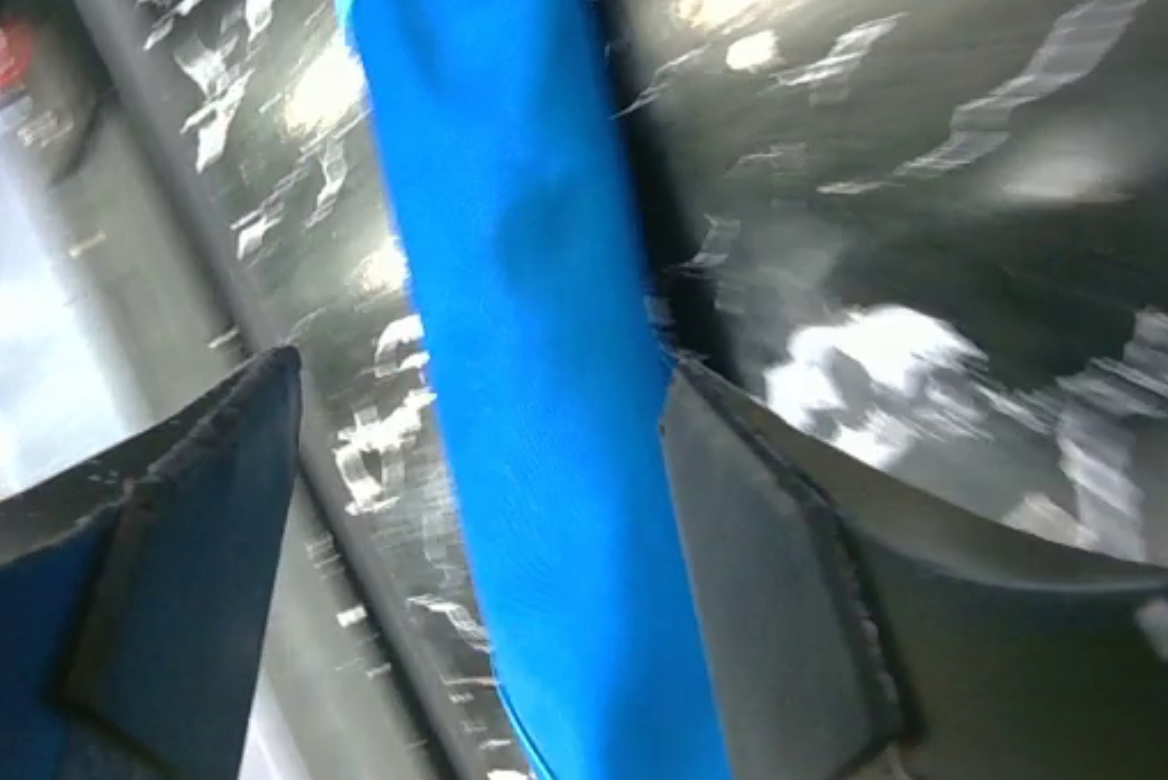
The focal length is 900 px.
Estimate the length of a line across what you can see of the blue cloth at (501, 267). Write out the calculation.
Actual size ~ 5.0 cm
Edges: (415, 287), (638, 237)
Size in pixels = sqrt((638 - 415)**2 + (287 - 237)**2) = 229 px
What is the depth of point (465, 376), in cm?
19.1
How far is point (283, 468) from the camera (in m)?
0.138
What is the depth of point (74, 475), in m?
0.093
